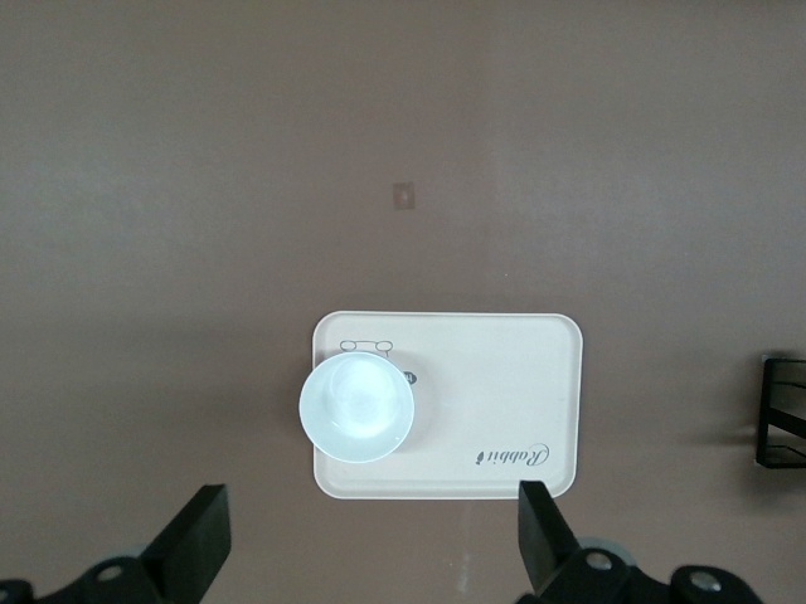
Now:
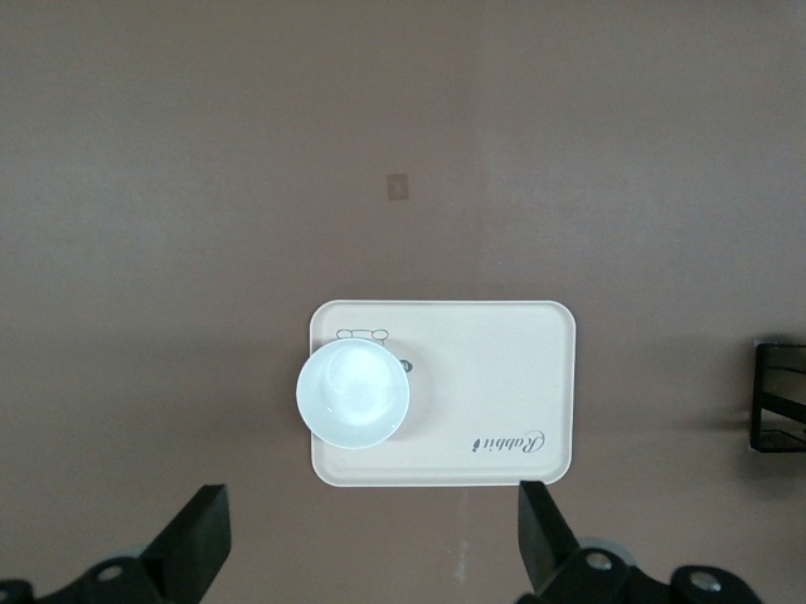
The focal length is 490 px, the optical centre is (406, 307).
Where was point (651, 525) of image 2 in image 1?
[655, 539]
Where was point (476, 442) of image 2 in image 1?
[480, 455]
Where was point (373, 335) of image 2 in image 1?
[377, 346]
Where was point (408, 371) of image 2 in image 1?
[412, 383]
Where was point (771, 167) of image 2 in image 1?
[783, 180]
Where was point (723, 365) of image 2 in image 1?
[730, 380]
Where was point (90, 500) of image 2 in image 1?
[88, 510]
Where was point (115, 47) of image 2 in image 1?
[116, 50]
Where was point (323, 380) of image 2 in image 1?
[326, 392]
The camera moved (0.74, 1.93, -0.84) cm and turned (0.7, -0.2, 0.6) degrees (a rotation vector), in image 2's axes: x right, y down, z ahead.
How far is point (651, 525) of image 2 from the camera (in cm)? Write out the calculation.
Same point in image 1: (655, 539)
Lens distortion: small
Without the rotation = (655, 539) rotated by (-0.7, 0.2, -0.6) degrees = (661, 544)
Disparity in y = 544 - 525 = 19 px
Pixels from centre = 544 - 307 = 237 px
Depth = (focal length * move down - pixels from centre * move ahead) / disparity = (490 * 1.93 - 237 * (-0.84)) / 19 = (945.7 - (-199.08)) / 19 = 1144.78 / 19 = 60.3 cm
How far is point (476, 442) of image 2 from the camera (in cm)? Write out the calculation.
Same point in image 1: (480, 455)
Lens distortion: small
Without the rotation = (480, 455) rotated by (-0.7, 0.2, -0.6) degrees = (484, 461)
Disparity in y = 461 - 442 = 19 px
Pixels from centre = 461 - 307 = 154 px
Depth = (focal length * move down - pixels from centre * move ahead) / disparity = (490 * 1.93 - 154 * (-0.84)) / 19 = (945.7 - (-129.36)) / 19 = 1075.06 / 19 = 56.6 cm
